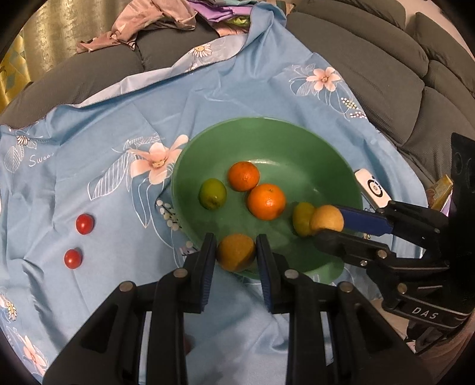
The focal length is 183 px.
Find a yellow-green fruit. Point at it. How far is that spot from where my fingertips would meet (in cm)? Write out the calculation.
Where the fingertips would meet: pixel (238, 241), depth ≈ 13.1 cm
Yellow-green fruit: pixel (301, 219), depth ≈ 20.4 cm
Forward = object depth - fingertip depth = 20.4 - 13.1 = 7.3 cm
Right of the fingertips ≈ 7.5 cm
Down from the fingertips ≈ -0.5 cm
Total distance = sqrt(forward^2 + right^2 + down^2) = sqrt(7.3^2 + 7.5^2 + (-0.5)^2) = 10.5 cm
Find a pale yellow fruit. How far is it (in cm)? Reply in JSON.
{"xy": [327, 221], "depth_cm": 11.5}
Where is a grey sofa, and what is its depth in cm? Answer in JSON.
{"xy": [371, 68], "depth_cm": 40.9}
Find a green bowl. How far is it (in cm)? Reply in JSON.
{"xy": [296, 142], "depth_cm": 24.3}
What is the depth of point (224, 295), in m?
0.155
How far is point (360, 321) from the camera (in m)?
0.046
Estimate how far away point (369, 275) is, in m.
0.083
